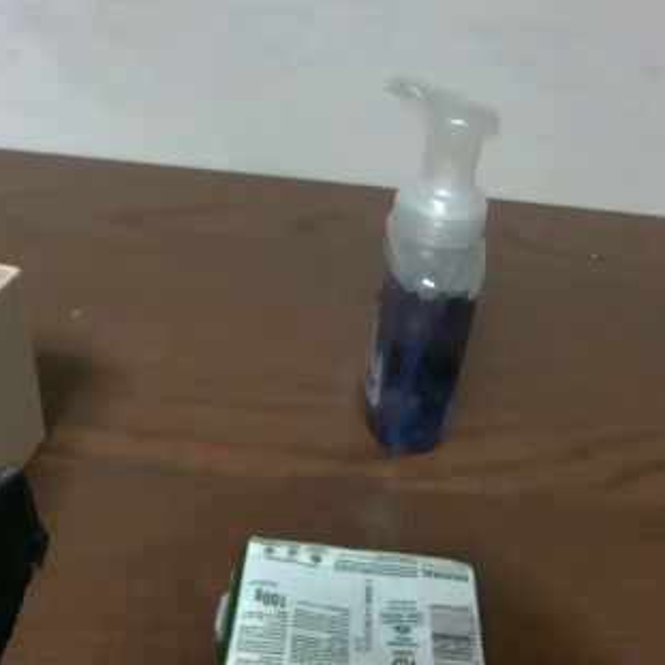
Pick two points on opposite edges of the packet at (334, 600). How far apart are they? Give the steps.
Physical size: about 8.7 cm
Opposite edges: (232, 600), (477, 600)
Size in the image = 477 - 232 = 245 px
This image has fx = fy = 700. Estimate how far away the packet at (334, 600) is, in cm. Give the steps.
Depth = focal length * physical size / size in the image = 700 * 8.7 / 245 = 24.9 cm
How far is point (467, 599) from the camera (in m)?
0.25
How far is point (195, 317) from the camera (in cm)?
42.3
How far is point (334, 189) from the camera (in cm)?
61.1
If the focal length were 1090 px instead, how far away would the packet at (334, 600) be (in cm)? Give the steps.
Depth = focal length * physical size / size in the image = 1090 * 8.7 / 245 = 38.7 cm
